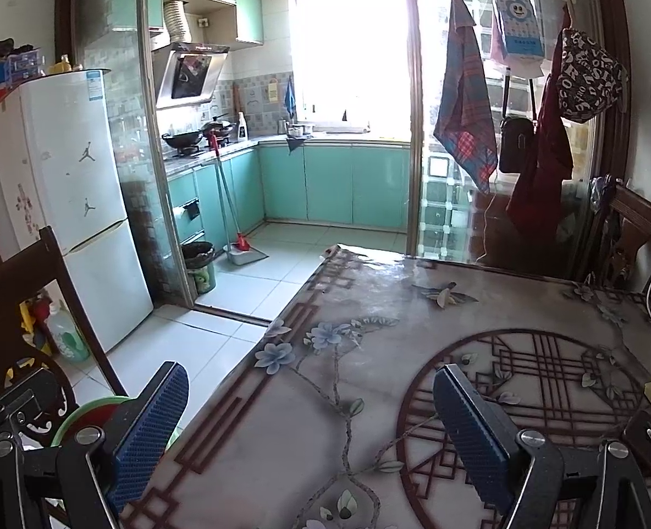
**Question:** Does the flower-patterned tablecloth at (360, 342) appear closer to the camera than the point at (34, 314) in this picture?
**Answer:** yes

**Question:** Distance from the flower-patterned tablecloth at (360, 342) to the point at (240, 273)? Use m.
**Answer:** About 1.863 m.

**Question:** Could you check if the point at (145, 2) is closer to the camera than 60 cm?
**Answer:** no

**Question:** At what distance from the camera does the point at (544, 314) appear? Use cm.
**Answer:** Roughly 53.7 cm.

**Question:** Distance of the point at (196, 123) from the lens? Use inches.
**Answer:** Roughly 105.8 in.

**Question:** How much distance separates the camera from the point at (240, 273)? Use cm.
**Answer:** About 226.1 cm.

